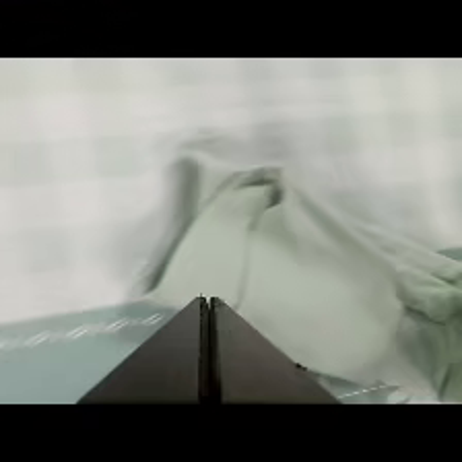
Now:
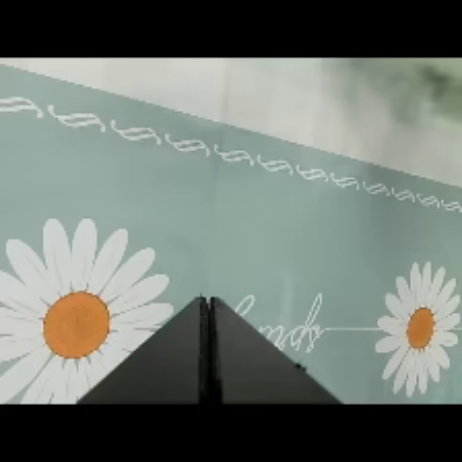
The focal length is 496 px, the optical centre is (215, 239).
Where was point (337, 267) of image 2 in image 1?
[331, 354]
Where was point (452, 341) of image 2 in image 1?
out of view
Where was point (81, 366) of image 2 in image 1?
out of view
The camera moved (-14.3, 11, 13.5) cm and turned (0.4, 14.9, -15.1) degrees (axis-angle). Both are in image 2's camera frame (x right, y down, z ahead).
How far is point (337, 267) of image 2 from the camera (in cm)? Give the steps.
In image 1: (331, 354)
Lens distortion: small
Corrected for the turn = (331, 354) rotated by (-0.4, -14.9, 15.1) degrees = (168, 365)
Parallax in x = 168 - 337 = -169 px
Pixels from centre = 168 - 215 = -47 px
Depth = (focal length * move right - pixels from centre * move ahead) / parallax = (496 * (-14.3) - (-47) * 13.5) / (-169) = (-7092.8 - (-634.5)) / (-169) = -6458.3 / (-169) = 38.2 cm
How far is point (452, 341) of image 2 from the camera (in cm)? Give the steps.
In image 1: out of view, so can't triangulate
Depth by eye: about 46.8 cm
